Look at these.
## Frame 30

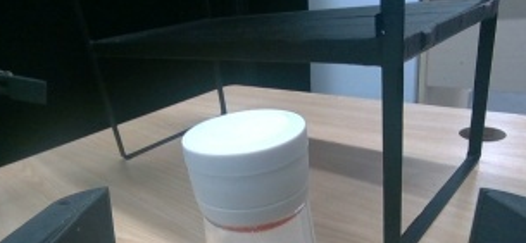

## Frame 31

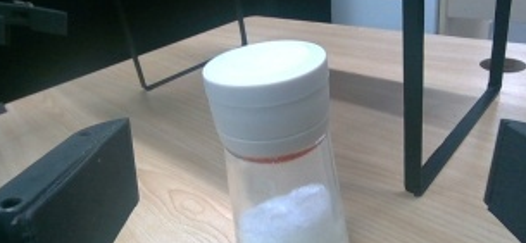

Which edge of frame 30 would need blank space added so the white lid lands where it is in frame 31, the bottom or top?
bottom
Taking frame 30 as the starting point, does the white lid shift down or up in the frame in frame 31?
up
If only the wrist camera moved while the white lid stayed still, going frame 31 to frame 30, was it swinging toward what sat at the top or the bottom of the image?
the top
